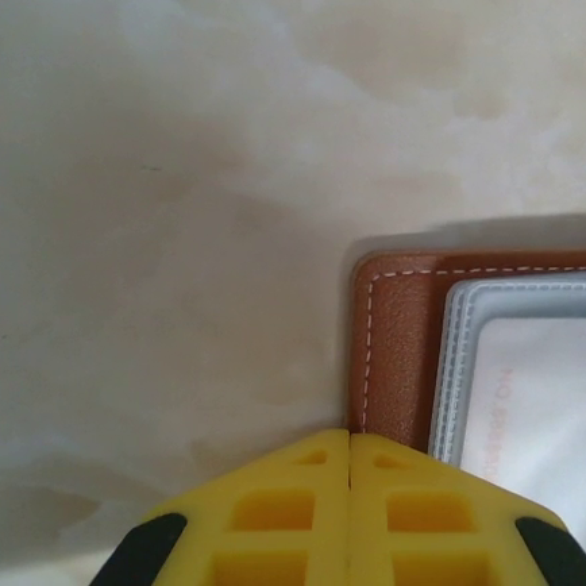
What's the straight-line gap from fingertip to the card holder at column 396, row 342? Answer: Close to 0.9in.
